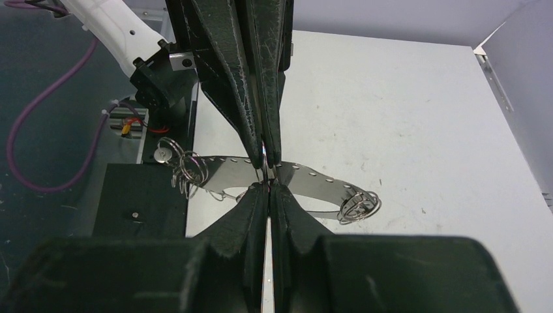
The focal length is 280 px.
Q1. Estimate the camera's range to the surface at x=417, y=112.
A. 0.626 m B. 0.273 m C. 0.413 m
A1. A

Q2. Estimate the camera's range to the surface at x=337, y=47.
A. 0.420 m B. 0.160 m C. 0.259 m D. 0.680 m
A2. D

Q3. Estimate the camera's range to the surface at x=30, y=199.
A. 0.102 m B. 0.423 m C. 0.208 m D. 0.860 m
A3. B

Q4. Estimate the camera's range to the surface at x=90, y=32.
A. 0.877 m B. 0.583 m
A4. B

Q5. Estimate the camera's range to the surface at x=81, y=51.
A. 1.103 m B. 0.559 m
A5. B

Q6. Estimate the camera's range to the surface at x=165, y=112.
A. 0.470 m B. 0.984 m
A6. A

